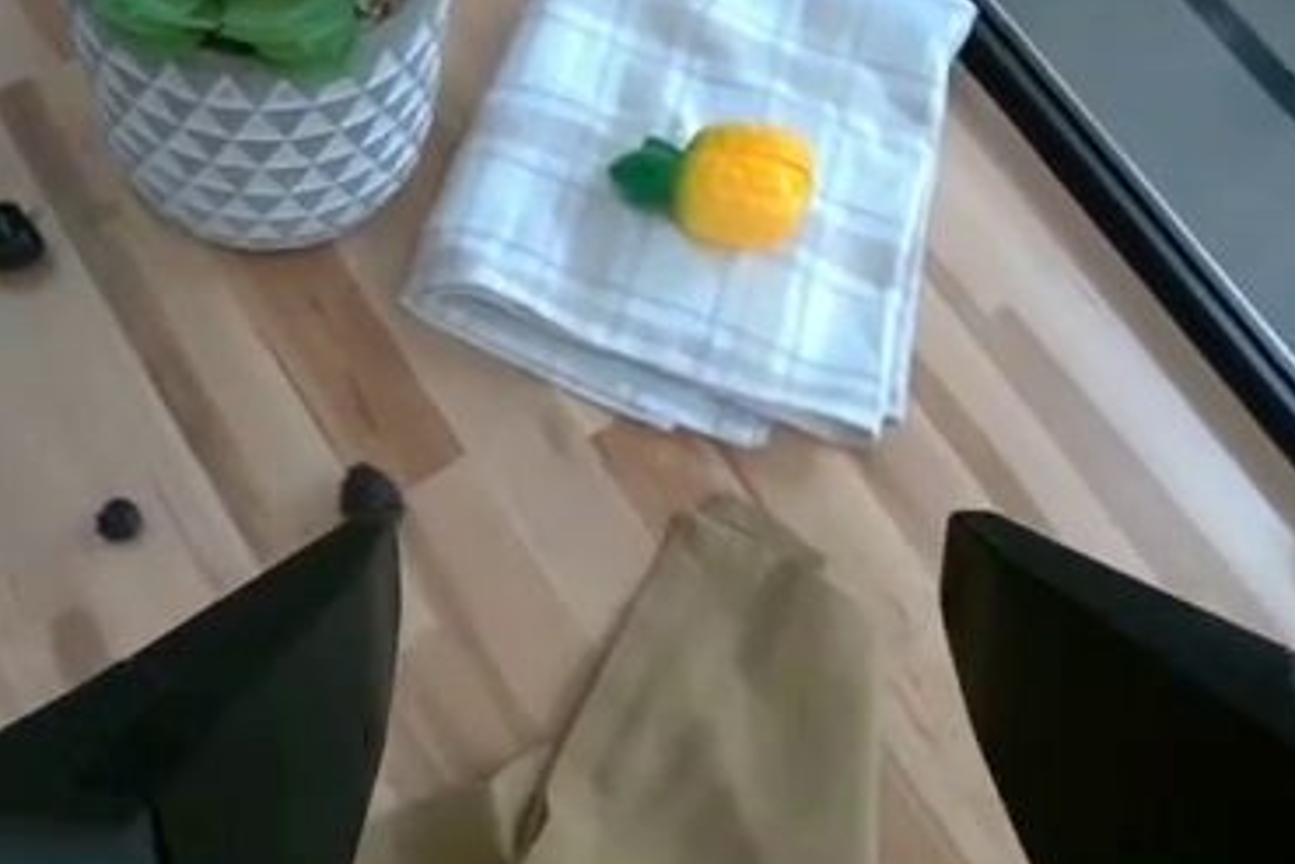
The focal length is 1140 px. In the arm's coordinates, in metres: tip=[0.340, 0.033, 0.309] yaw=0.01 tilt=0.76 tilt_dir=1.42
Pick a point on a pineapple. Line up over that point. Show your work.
Pineapple: at (740, 183)
Where the gripper would land: (476, 754)
Offset right in the image ≈ 0.090 m
Offset up in the image ≈ 0.207 m
Image right, in the arm's axes = (cos(yaw), sin(yaw)) = (cos(0.01), sin(0.01)) = (1.000, 0.010)
Image up, in the arm's axes = (-sin(yaw), cos(yaw)) = (-0.010, 1.000)
Move = offset right * image right + offset up * image up = 0.090 * (1.000, 0.010) + 0.207 * (-0.010, 1.000) = (0.088, 0.208) m
Goal = tip + move = (0.340, 0.033) + (0.088, 0.208) = (0.428, 0.241) m
Length of the move = sqrt(0.088^2 + 0.208^2) = 0.226 m
Lined up before moving (within 0.02 m)? 0.226 >= 0.02, so no
